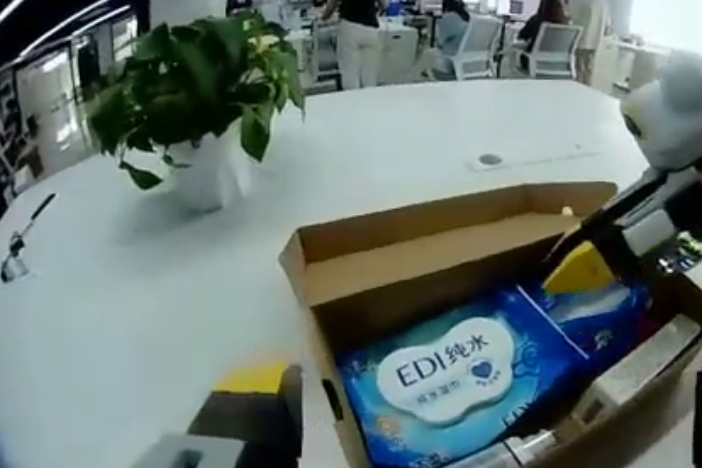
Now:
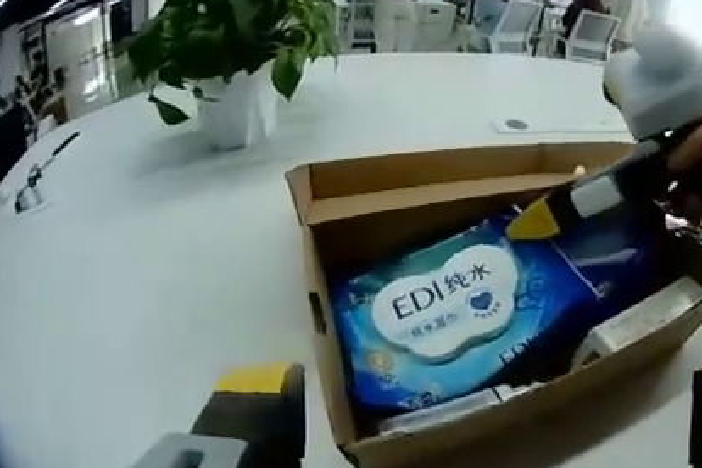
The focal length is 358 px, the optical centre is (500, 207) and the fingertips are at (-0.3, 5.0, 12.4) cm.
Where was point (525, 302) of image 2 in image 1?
[522, 369]
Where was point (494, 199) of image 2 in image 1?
[487, 265]
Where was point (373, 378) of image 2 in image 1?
[382, 441]
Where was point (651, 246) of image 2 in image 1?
[645, 285]
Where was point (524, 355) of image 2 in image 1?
[525, 416]
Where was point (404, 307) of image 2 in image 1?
[408, 376]
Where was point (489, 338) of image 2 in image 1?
[491, 402]
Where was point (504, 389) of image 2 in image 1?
[514, 441]
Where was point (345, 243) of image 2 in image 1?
[346, 320]
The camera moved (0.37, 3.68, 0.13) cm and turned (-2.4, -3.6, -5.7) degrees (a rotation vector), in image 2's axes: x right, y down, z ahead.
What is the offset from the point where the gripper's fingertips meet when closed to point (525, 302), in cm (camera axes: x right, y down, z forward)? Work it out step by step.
Match in image 1: (522, 369)
Lens distortion: too large to triangulate
Estimated depth: about 24.9 cm
Right of the camera: about 1.8 cm
Down from the camera: about 6.8 cm
Offset = (right, down, depth) - fingertips = (1.8, 6.8, 24.9) - (-0.3, 5.0, 12.4) = (2.1, 1.8, 12.5) cm
Would the fingertips close on that exact spot? no
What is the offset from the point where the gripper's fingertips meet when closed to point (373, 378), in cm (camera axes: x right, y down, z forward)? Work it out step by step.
Match in image 1: (382, 441)
Lens distortion: too large to triangulate
Estimated depth: about 19.7 cm
Right of the camera: about -8.0 cm
Down from the camera: about 10.8 cm
Offset = (right, down, depth) - fingertips = (-8.0, 10.8, 19.7) - (-0.3, 5.0, 12.4) = (-7.7, 5.8, 7.3) cm
Would the fingertips close on that exact spot? no
